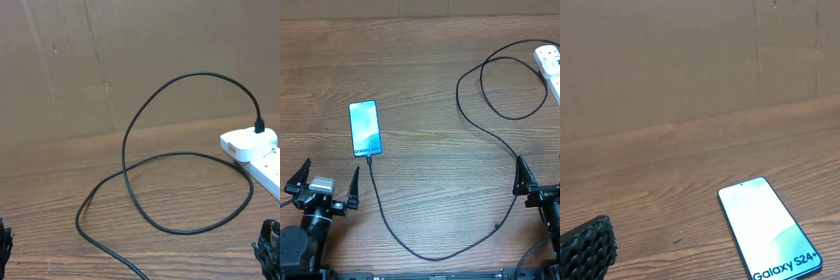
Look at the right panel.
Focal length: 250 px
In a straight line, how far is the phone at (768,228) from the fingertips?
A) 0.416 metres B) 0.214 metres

B

